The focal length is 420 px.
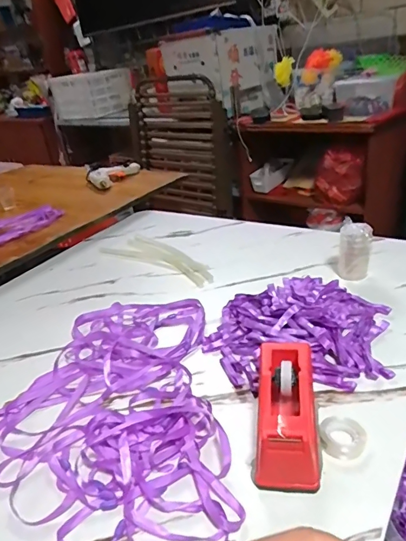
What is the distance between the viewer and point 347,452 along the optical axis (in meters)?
0.441

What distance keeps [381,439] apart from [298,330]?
0.579 feet

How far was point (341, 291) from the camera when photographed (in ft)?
2.287

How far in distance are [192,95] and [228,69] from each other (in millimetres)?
250

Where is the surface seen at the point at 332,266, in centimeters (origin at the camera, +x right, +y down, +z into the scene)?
(24.4, -0.8, 79.6)

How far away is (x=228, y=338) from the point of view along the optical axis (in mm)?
621

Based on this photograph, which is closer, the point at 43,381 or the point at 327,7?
the point at 43,381

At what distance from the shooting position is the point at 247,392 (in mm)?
536

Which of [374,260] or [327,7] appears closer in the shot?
[374,260]

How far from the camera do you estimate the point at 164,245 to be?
0.993 metres

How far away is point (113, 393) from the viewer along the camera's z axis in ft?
1.823

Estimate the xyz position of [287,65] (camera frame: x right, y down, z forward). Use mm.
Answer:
(368, -891, 1836)

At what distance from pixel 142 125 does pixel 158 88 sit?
1.362 ft

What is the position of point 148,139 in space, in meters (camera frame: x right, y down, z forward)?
(-0.296, -0.707, 2.275)

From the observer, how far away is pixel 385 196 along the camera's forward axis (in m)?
1.808

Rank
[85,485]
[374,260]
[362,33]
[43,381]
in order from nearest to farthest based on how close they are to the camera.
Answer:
[85,485] < [43,381] < [374,260] < [362,33]

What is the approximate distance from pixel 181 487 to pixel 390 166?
1.645m

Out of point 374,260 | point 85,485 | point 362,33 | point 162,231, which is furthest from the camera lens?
point 362,33

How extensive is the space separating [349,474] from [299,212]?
5.634 feet

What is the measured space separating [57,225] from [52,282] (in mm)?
242

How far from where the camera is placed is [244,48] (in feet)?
6.446

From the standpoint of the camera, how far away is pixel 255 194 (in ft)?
6.662

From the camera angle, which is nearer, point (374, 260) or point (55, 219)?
point (374, 260)
